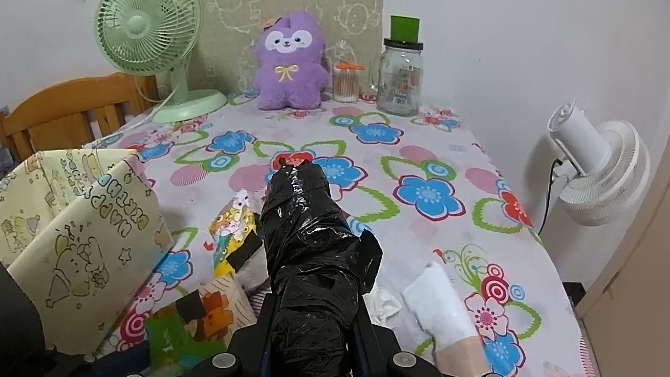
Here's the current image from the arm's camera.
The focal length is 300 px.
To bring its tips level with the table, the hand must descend 6 centimeters.
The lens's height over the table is 18 centimeters.
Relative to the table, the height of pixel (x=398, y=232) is 0 centimeters.
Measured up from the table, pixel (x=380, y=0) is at 22 centimeters.
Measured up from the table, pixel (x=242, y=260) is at 3 centimeters.
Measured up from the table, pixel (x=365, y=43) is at 12 centimeters.
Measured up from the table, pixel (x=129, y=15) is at 23 centimeters.
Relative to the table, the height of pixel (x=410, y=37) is 15 centimeters.
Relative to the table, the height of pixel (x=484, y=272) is 0 centimeters.
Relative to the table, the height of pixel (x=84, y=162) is 9 centimeters.
